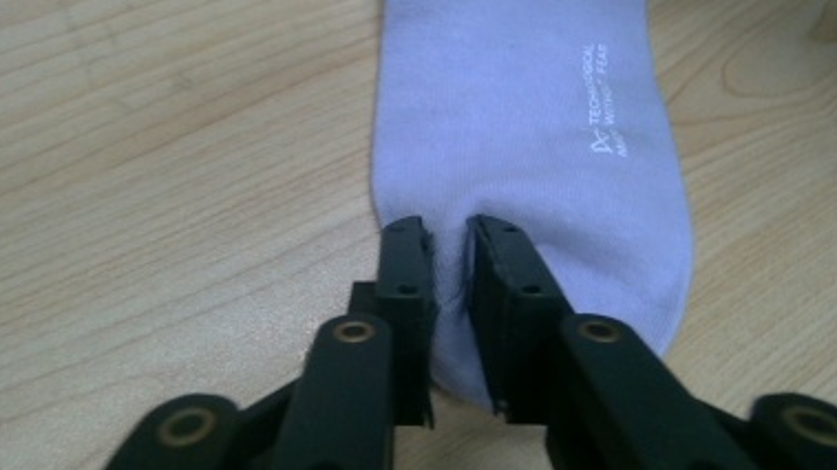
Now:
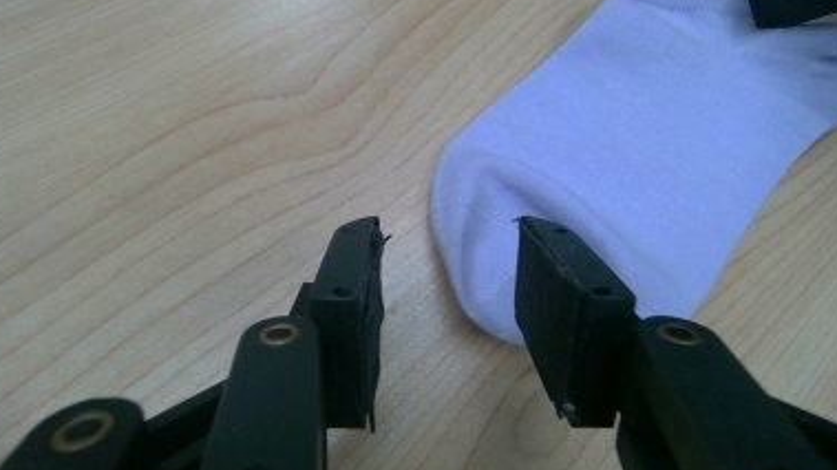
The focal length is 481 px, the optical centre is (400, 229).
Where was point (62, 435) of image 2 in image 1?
on the gripper
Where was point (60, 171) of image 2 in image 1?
out of view
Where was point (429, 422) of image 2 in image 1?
out of view
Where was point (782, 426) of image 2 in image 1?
on the gripper
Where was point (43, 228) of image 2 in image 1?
out of view
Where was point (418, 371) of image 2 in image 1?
out of view
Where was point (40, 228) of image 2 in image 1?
out of view
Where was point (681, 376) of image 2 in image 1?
on the gripper
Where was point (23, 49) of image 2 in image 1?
out of view
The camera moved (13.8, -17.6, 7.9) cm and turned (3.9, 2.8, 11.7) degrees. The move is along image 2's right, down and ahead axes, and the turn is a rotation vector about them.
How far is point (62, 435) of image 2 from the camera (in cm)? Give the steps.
In image 1: it moves with the camera, so can't triangulate
Depth ≈ 5.5 cm
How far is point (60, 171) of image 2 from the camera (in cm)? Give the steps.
In image 1: out of view, so can't triangulate
Depth ≈ 13.8 cm
